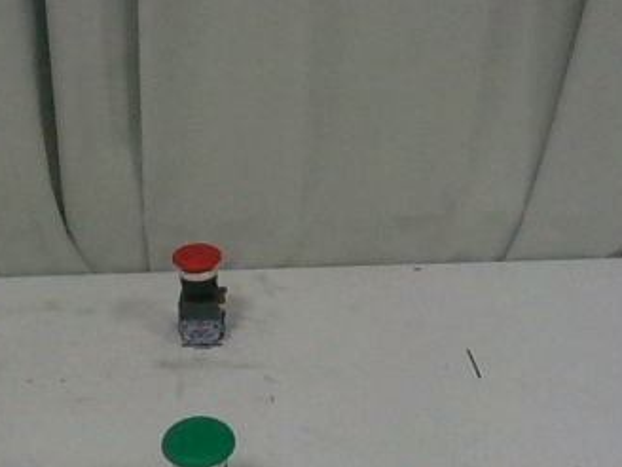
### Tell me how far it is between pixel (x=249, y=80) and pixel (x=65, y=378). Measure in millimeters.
About 271 millimeters.

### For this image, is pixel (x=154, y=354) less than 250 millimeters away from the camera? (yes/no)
No.

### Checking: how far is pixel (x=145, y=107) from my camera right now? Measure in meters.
About 0.605 meters.

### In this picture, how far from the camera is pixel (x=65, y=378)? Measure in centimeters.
About 55.1 centimeters.

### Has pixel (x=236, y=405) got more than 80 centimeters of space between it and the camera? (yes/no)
No.

